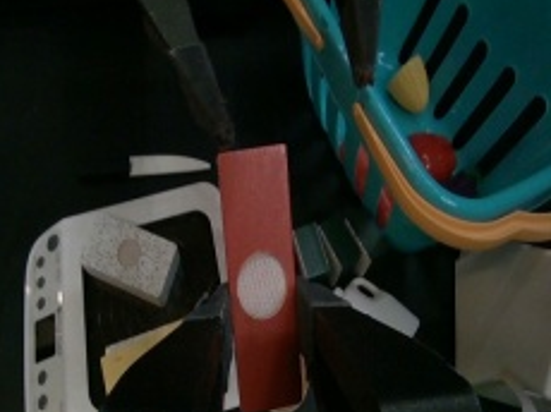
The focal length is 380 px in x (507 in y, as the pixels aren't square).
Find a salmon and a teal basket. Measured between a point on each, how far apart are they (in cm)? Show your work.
Salmon: at (257, 274), depth ≈ 13.2 cm
Teal basket: at (453, 94), depth ≈ 36.9 cm
Offset across the image ≈ 23.6 cm
Depth offset = 36.9 - 13.2 = 23.7 cm
Distance = sqrt(offset across the image^2 + depth offset^2) = sqrt(23.6^2 + 23.7^2) = 33.4 cm
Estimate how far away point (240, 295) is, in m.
0.133
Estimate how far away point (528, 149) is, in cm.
31.4
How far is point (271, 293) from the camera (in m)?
0.133
